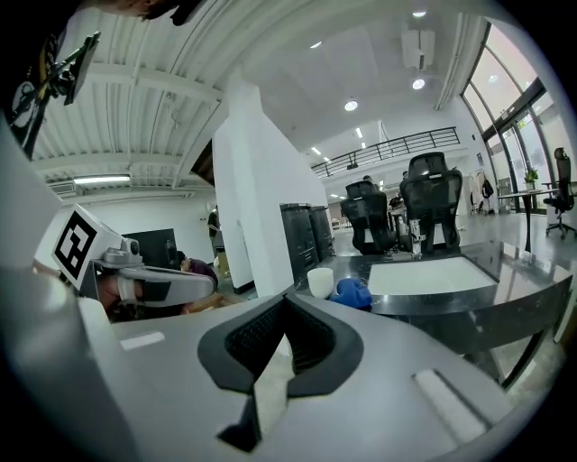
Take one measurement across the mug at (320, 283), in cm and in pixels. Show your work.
Actual size ≈ 8.0 cm
Endpoints: (308, 285), (334, 281)
Size in pixels = sqrt((334 - 308)^2 + (285 - 281)^2) = 26 px
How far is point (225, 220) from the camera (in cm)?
173.9
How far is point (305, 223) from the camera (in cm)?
160.0
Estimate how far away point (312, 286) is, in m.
0.400
